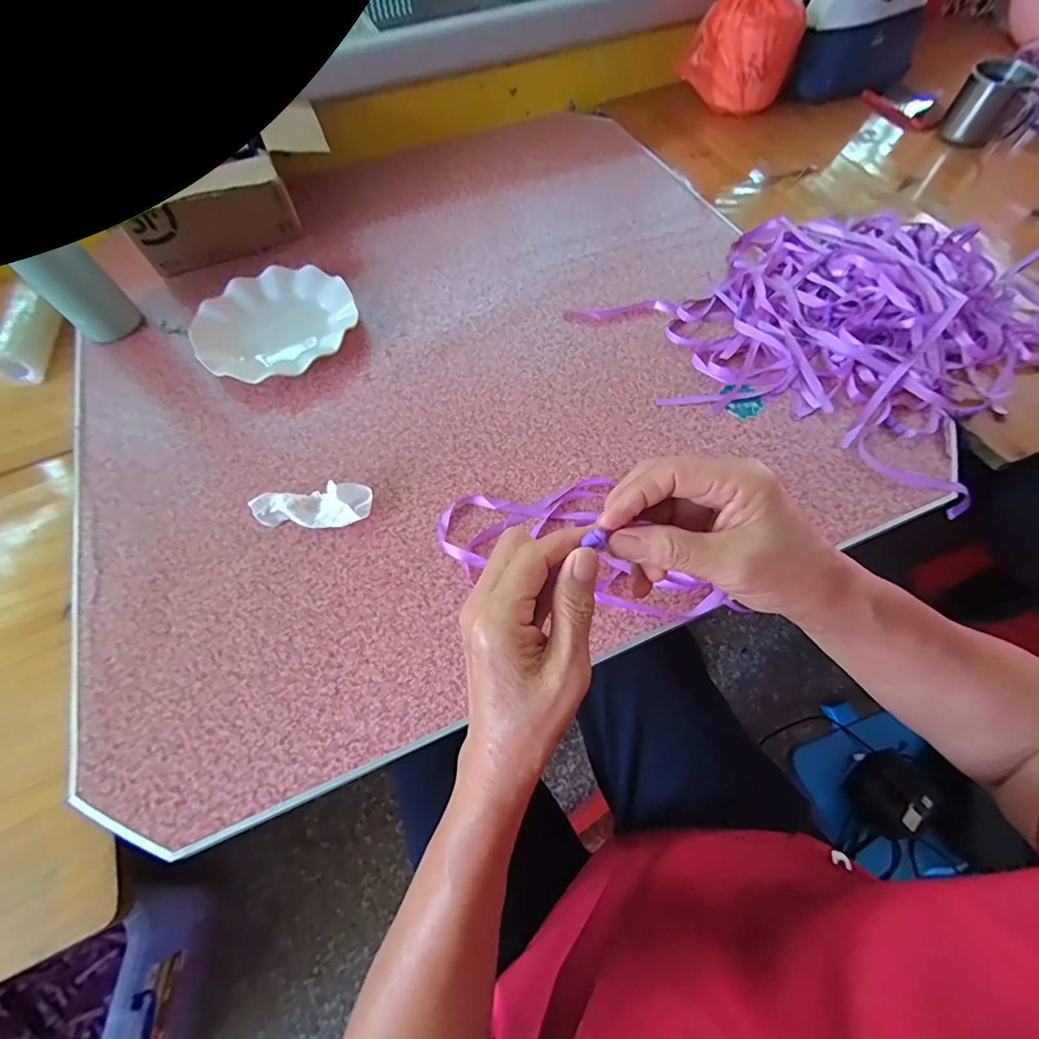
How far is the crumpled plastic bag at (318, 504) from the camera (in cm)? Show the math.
Opposite edges: (249, 508), (372, 501)
Real size ≈ 11.8 cm
Size in pixels = √((372 − 249)² + (508 − 501)²) = 123 px
Focal length ≈ 460 px
Distance = focal length × real size / size in pixels = 460 × 11.8 / 123 = 44.1 cm
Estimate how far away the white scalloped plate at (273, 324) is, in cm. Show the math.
Opposite edges: (190, 324), (356, 324)
Real size ≈ 19.8 cm
Size in pixels = 356 − 190 = 166 px
Distance = focal length × real size / size in pixels = 460 × 19.8 / 166 = 54.9 cm
